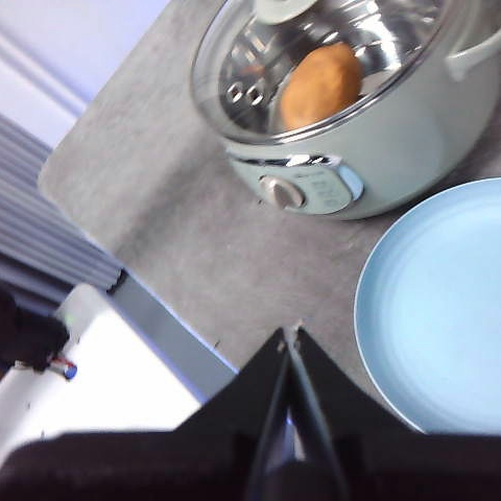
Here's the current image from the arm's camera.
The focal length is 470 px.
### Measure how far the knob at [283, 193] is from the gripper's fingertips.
255 mm.

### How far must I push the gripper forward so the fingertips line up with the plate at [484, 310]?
189 mm.

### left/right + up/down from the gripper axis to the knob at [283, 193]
Left 5 mm / down 23 mm.

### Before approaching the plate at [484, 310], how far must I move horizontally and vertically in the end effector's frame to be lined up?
Right 143 mm / down 94 mm.

